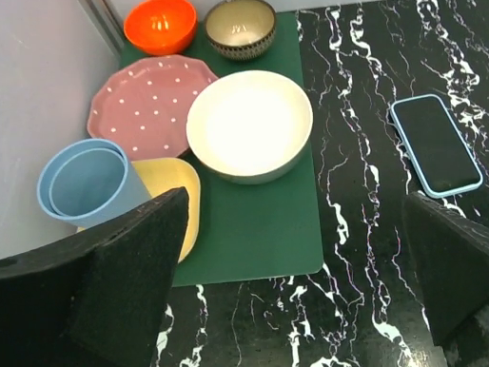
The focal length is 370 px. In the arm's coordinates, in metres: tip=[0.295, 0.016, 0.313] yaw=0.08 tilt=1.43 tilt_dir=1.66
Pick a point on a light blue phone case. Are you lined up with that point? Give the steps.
Light blue phone case: pixel (460, 189)
Spot straight below the gripper: (314, 314)
Gap right in the picture ≈ 0.186 m
Gap up in the picture ≈ 0.142 m
Picture right, in the arm's axes = (cos(yaw), sin(yaw)) = (cos(0.08), sin(0.08)) = (0.997, 0.080)
Picture up, in the arm's axes = (-sin(yaw), cos(yaw)) = (-0.080, 0.997)
Move = gap right · picture right + gap up · picture up = 0.186 · (0.997, 0.080) + 0.142 · (-0.080, 0.997) = (0.174, 0.156) m
Target = tip + move = (0.295, 0.016) + (0.174, 0.156) = (0.469, 0.172) m
Length of the move = √(0.174² + 0.156²) = 0.234 m
Lined up (within 0.02 m)? 0.234 ≥ 0.02, so no
